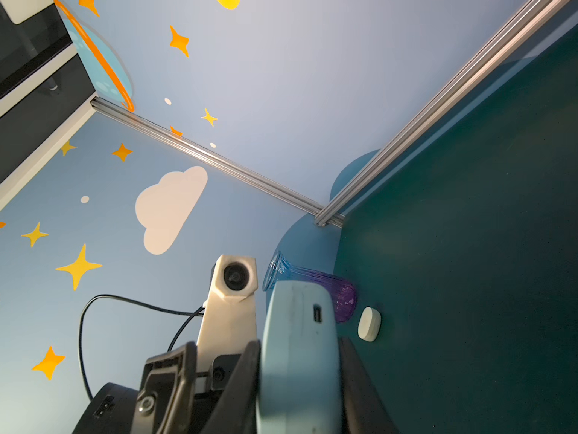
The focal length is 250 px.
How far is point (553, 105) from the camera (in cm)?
34.3
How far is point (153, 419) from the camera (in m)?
0.126
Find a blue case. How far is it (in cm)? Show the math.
Location: (300, 394)
Endpoints: (260, 366), (339, 366)
Size in pixels = 339 - 260 = 79 px
Actual size ≈ 2.4 cm
Depth = focal length × actual size / size in pixels = 250 × 2.4 / 79 = 7.6 cm
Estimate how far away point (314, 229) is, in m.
0.922
